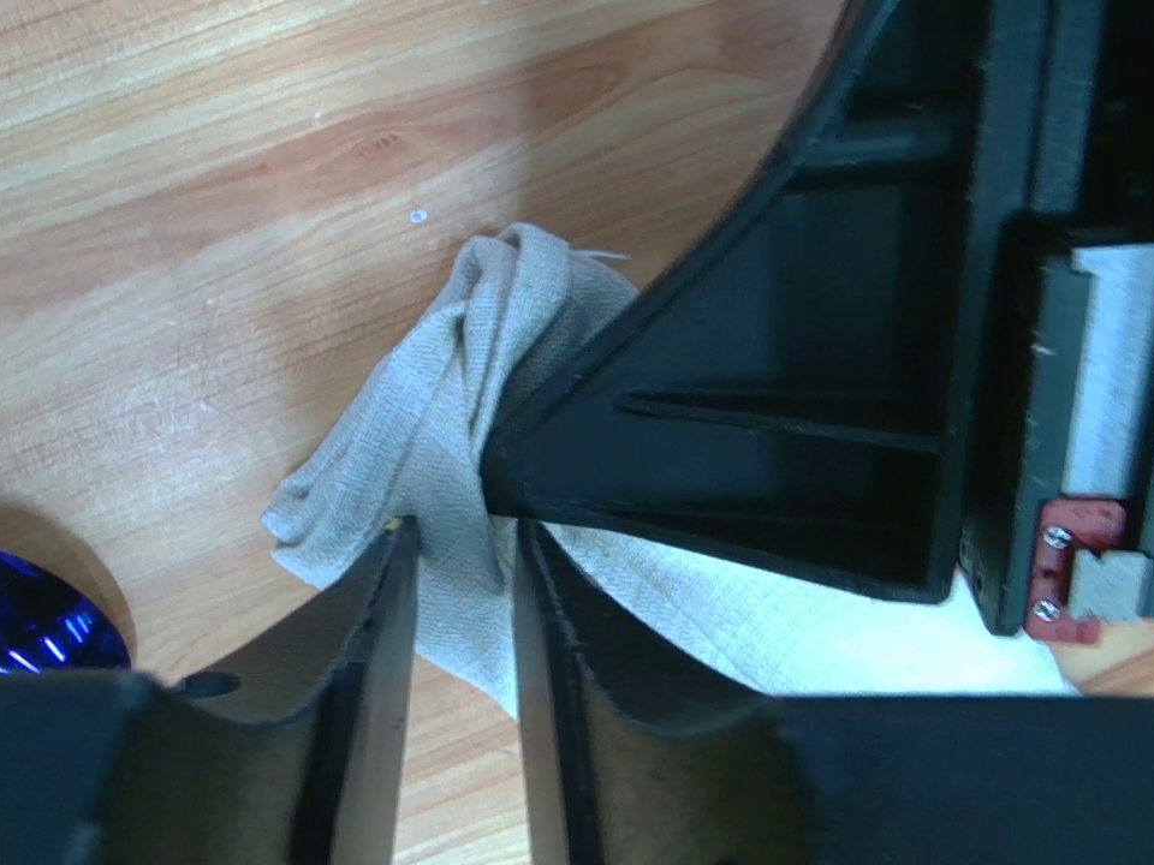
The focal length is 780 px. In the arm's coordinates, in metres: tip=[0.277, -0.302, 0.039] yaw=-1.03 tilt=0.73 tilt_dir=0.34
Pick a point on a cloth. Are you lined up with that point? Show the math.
Cloth: pixel (450, 387)
Spot straight below the gripper: (465, 536)
Error right in the picture ≈ -0.003 m
Error up in the picture ≈ 0.028 m
Picture right, in the arm's axes = (cos(yaw), sin(yaw)) = (cos(-1.03), sin(-1.03)) = (0.515, -0.857)
Picture up, in the arm's axes = (-sin(yaw), cos(yaw)) = (0.857, 0.515)
Move = error right * picture right + error up * picture up = -0.003 * (0.515, -0.857) + 0.028 * (0.857, 0.515) = (0.022, 0.017) m
Goal = tip + move = (0.277, -0.302) + (0.022, 0.017) = (0.299, -0.285) m
Distance to move = sqrt(0.022^2 + 0.017^2) = 0.028 m
Lined up (within 0.02 m)? 0.028 >= 0.02, so no
